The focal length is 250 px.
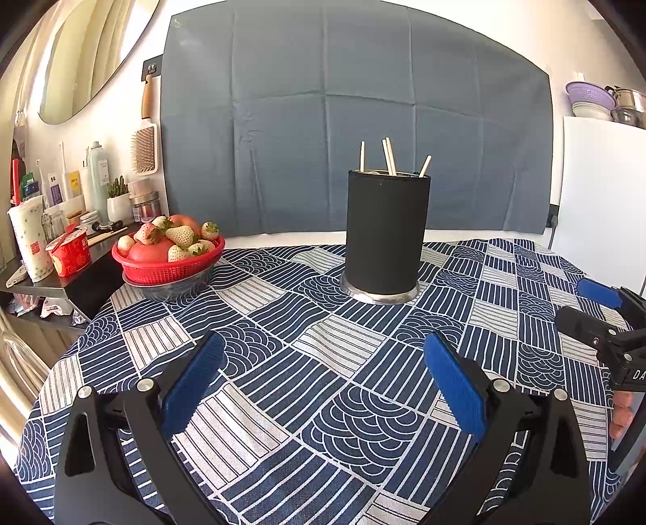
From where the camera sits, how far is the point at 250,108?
17.15 inches

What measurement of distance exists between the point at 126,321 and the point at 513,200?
944mm

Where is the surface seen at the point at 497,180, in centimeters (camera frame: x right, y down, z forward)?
(49.4, -23.1, 54.4)

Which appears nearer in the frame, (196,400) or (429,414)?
(196,400)

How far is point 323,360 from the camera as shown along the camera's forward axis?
22.3 cm

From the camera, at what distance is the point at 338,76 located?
421 mm

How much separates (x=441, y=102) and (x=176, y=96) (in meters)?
0.62

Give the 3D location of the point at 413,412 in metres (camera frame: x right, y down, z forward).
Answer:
(0.074, 0.121, 0.165)

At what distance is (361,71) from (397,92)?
0.09 meters

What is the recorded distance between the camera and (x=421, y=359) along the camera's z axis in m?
0.22

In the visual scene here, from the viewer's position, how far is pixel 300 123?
1.507ft

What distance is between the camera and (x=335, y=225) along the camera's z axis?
56.5 centimetres

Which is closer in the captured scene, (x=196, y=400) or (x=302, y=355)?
(x=196, y=400)

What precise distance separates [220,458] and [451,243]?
0.58 metres

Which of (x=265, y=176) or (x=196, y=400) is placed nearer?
(x=196, y=400)

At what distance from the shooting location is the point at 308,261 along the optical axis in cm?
41.7

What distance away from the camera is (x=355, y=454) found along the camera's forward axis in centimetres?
13.5

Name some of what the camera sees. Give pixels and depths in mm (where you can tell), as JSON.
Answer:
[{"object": "black cylindrical utensil holder", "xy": [383, 232], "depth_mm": 282}, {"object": "blue-and-white patterned tablecloth", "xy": [307, 363], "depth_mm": 220}, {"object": "cluttered side shelf", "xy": [82, 277]}]
